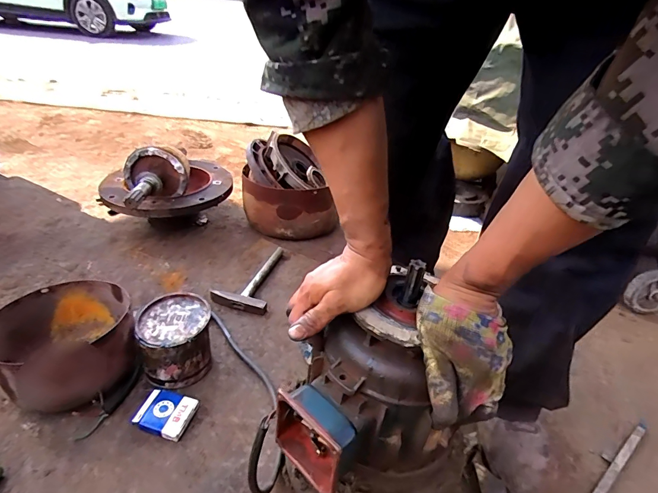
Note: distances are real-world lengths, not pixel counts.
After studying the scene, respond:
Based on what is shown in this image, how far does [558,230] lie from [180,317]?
0.600 metres

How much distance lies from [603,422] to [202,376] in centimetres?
72.2

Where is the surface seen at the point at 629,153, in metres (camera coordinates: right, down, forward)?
(0.198, -0.061, 0.252)

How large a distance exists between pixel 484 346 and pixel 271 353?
1.606 feet

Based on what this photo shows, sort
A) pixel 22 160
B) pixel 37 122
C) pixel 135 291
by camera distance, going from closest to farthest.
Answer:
pixel 135 291 < pixel 22 160 < pixel 37 122

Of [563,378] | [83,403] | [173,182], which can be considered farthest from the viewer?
[173,182]

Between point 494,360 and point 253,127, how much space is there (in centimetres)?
192.2

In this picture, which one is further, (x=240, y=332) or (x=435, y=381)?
(x=240, y=332)

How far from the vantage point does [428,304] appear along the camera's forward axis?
384mm

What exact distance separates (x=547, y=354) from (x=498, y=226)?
0.245m

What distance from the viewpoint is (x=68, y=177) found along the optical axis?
1.388 m

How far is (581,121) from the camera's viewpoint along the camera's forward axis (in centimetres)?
26.6

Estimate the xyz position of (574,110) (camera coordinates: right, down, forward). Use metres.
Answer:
(0.175, -0.097, 0.273)

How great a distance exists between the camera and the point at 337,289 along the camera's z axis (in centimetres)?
39.8

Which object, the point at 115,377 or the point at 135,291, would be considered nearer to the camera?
the point at 115,377

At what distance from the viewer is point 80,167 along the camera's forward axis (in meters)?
1.481

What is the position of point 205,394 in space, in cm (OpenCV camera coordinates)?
(-21.2, 25.5, 65.6)

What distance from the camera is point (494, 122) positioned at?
122.1cm

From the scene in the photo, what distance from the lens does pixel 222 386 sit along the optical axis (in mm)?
679

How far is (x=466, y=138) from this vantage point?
1.223m

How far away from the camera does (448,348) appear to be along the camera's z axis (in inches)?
13.84

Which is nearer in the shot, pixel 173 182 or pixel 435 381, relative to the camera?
pixel 435 381

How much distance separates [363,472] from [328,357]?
185 mm
